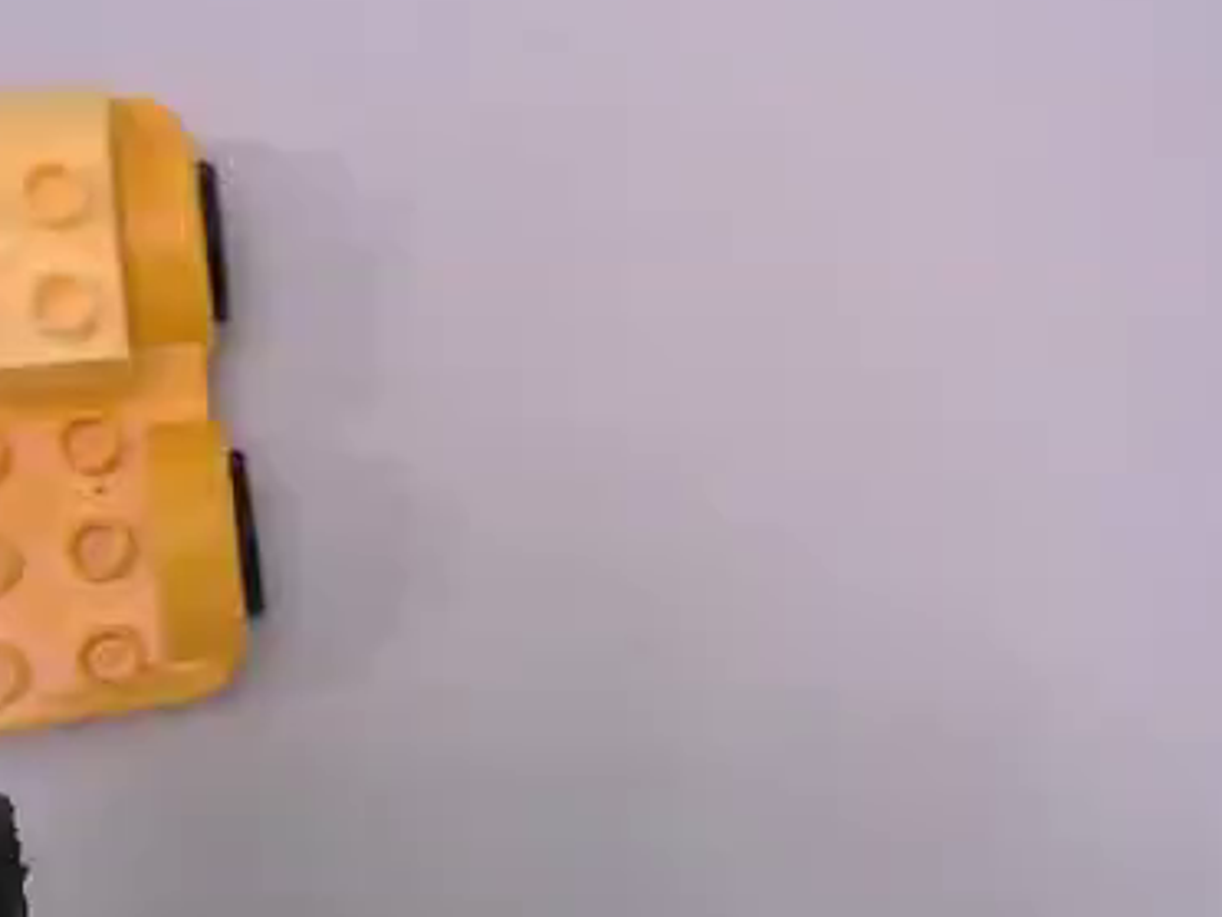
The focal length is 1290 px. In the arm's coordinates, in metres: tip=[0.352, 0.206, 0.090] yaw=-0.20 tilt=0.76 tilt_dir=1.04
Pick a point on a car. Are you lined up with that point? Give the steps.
Car: at (24, 540)
Going straight down, the gripper lands at: (422, 781)
Offset right in the image ≈ -0.062 m
Offset up in the image ≈ 0.035 m
Image right, in the arm's axes = (cos(yaw), sin(yaw)) = (cos(-0.20), sin(-0.20)) = (0.980, -0.199)
Image up, in the arm's axes = (-sin(yaw), cos(yaw)) = (0.199, 0.980)
Move = offset right × image right + offset up × image up = -0.062 × (0.980, -0.199) + 0.035 × (0.199, 0.980) = (-0.054, 0.047) m
Target = tip + move = (0.352, 0.206) + (-0.054, 0.047) = (0.298, 0.253) m
Distance to move = √((-0.054)² + 0.047²) = 0.072 m
Lined up (within 0.02 m)? 0.072 ≥ 0.02, so no
